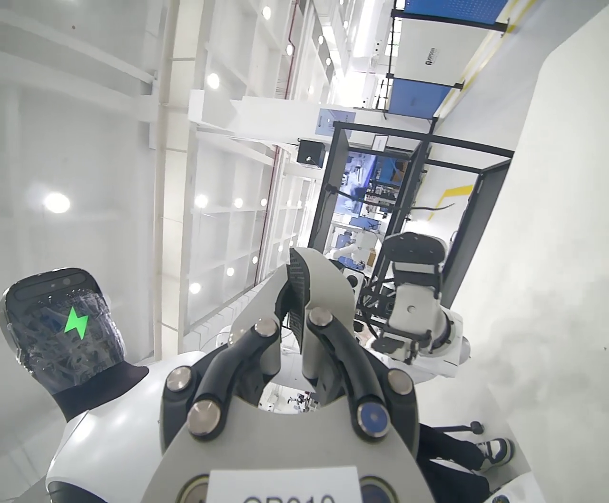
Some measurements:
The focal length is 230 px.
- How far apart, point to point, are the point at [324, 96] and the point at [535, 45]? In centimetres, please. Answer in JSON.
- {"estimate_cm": 409.8}
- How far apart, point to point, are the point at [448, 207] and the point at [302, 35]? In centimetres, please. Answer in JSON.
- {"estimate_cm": 397.1}
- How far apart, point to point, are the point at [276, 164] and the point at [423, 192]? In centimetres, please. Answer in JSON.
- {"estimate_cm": 281.0}
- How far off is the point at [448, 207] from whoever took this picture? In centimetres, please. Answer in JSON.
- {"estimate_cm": 224.3}
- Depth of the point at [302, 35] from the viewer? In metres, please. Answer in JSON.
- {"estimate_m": 3.900}
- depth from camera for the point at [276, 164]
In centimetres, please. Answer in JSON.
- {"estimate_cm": 469.4}
